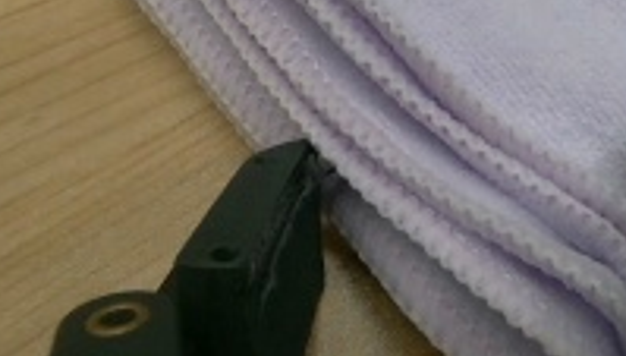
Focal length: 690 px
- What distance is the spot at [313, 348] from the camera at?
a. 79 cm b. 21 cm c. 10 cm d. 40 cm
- c
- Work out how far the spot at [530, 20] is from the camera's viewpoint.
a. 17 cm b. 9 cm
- b
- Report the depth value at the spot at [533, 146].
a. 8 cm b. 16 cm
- a
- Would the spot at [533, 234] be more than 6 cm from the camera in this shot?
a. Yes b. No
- a
